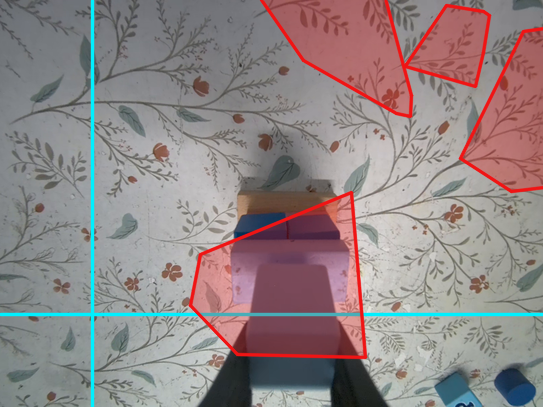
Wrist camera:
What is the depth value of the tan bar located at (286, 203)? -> It's 0.169 m away.
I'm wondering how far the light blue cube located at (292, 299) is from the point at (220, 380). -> roughly 0.032 m
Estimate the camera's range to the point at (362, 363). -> About 0.069 m.
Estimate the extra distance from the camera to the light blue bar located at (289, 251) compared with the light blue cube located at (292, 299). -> Depth difference is 0.032 m.
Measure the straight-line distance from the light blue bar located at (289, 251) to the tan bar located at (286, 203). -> Estimated: 0.058 m.
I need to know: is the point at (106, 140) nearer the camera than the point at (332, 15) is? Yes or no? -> no
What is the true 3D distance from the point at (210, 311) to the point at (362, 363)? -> That's roughly 0.172 m.
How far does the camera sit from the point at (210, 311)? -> The point at (210, 311) sits about 0.213 m away.
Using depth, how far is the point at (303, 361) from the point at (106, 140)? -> Somewhere around 0.189 m.
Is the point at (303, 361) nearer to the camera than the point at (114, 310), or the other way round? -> The point at (303, 361) is closer.
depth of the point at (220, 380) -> It's roughly 0.066 m from the lens.
